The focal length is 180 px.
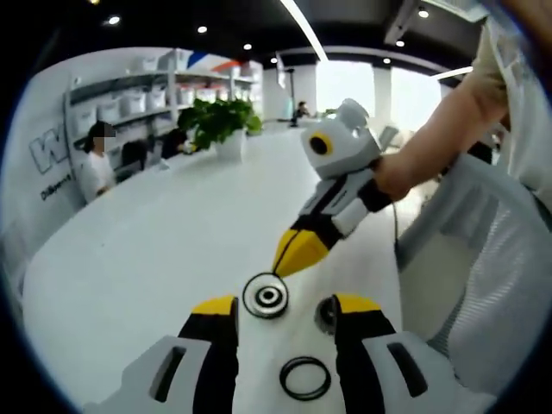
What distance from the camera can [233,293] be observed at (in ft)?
0.69

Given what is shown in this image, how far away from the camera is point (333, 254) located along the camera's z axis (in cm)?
26.0

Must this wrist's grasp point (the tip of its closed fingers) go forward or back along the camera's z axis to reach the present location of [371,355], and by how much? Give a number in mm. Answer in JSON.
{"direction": "back", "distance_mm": 70}

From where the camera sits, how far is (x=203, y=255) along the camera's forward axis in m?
0.27

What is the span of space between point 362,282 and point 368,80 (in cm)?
569.2

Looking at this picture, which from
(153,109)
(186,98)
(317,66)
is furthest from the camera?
(317,66)

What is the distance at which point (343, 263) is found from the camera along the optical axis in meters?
0.24

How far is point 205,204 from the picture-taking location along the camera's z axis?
419 millimetres

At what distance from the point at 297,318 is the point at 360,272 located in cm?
10.9

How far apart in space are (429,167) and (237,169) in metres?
0.59

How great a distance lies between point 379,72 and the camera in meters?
3.54

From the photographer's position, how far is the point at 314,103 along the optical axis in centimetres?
451.1

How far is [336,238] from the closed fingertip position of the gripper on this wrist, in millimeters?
70

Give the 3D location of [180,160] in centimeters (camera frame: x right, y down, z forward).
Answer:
(-57.4, -29.0, 89.9)

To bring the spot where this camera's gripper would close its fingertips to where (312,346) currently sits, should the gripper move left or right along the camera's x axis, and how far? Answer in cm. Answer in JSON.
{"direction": "right", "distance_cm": 2.8}

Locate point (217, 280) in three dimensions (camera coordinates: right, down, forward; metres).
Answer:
(-0.087, 0.094, 0.227)

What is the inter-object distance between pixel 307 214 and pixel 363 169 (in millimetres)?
75

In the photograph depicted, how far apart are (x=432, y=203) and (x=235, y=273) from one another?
311 millimetres

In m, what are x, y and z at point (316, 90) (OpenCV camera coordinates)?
(0.973, -3.441, 4.337)

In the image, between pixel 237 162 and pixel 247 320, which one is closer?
pixel 247 320

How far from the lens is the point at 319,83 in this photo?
13.795 ft

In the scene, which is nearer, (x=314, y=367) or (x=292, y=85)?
(x=314, y=367)

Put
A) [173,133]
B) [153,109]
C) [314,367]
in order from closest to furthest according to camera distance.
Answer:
1. [314,367]
2. [173,133]
3. [153,109]

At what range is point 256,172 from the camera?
60.0 cm

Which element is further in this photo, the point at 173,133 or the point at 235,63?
the point at 235,63

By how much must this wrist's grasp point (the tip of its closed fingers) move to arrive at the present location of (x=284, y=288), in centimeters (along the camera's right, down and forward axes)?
(-0.1, 3.5, 9.6)

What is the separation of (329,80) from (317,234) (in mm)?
5579
